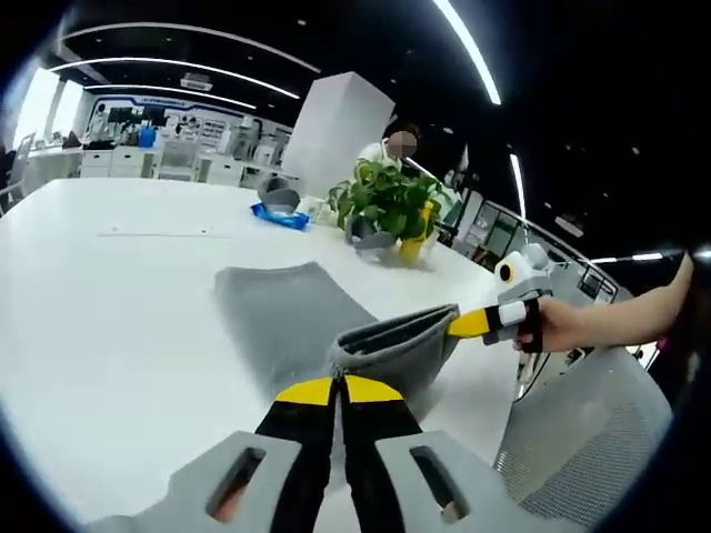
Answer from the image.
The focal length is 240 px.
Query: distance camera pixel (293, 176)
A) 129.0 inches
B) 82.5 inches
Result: A)
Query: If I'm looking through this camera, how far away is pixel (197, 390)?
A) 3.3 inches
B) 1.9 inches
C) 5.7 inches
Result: C)
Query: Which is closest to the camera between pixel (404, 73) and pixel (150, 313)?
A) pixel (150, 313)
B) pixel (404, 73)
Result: A)
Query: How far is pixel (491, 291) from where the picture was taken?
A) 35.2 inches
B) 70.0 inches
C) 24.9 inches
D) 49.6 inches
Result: A)
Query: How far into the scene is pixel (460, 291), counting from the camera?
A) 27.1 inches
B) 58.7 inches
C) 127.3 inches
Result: A)
